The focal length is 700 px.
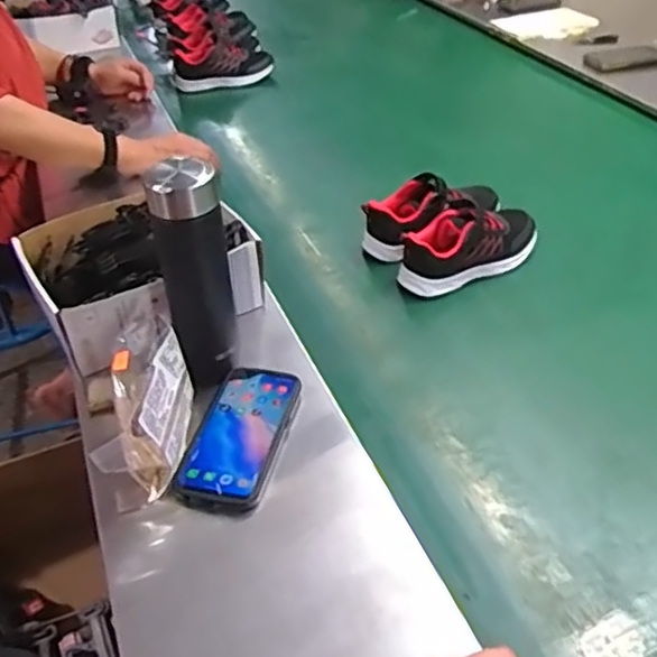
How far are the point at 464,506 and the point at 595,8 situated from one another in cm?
239.5

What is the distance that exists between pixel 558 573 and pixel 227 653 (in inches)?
10.61

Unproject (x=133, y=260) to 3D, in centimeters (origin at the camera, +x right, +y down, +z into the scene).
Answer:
(-20.3, -7.1, 73.2)

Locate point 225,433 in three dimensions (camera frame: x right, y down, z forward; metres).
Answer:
(-0.096, 0.098, 0.655)

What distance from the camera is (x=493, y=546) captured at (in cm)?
59.0

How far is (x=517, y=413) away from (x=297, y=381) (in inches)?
8.77

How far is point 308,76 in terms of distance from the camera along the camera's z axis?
57.86 inches

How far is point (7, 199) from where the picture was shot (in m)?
1.142

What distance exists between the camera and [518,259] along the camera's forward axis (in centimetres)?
88.7

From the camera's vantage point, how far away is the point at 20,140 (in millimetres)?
995

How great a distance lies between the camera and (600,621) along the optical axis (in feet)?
1.763

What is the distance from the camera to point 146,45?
1498 millimetres

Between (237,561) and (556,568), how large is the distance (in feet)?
0.861

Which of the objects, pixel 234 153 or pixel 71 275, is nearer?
pixel 71 275

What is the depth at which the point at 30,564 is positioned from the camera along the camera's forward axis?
1092 mm

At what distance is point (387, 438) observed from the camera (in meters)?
0.687

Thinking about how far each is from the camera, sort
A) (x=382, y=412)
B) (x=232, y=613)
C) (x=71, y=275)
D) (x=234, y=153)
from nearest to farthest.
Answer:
(x=232, y=613)
(x=382, y=412)
(x=71, y=275)
(x=234, y=153)

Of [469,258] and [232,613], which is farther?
[469,258]

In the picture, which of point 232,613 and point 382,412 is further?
point 382,412

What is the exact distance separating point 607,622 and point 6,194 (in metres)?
1.045

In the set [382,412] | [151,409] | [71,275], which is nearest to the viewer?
[151,409]

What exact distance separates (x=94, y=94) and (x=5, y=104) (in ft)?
1.297

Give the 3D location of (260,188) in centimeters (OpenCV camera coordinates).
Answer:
(-10.5, -21.6, 108.8)
